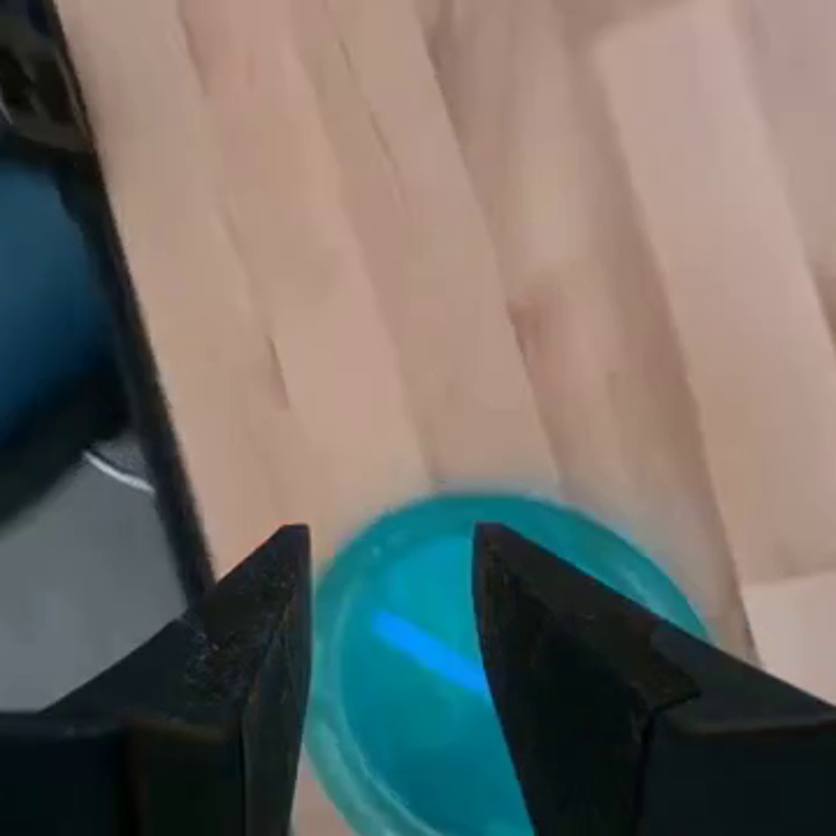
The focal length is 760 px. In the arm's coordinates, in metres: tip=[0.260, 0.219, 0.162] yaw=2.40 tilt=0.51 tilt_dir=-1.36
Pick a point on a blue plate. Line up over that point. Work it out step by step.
Blue plate: pixel (405, 739)
Where the gripper would land: (564, 447)
Gap right in the image ≈ -0.056 m
Gap up in the image ≈ -0.116 m
Image right, in the arm's axes = (cos(yaw), sin(yaw)) = (cos(2.40), sin(2.40)) = (-0.737, 0.675)
Image up, in the arm's axes = (-sin(yaw), cos(yaw)) = (-0.675, -0.737)
Move = gap right × image right + gap up × image up = -0.056 × (-0.737, 0.675) + (-0.116) × (-0.675, -0.737) = (0.120, 0.048) m
Goal = tip + move = (0.260, 0.219) + (0.120, 0.048) = (0.380, 0.267) m
Length of the move = √(0.120² + 0.048²) = 0.129 m
Lined up before the move (within 0.02 m)? 0.129 ≥ 0.02, so no
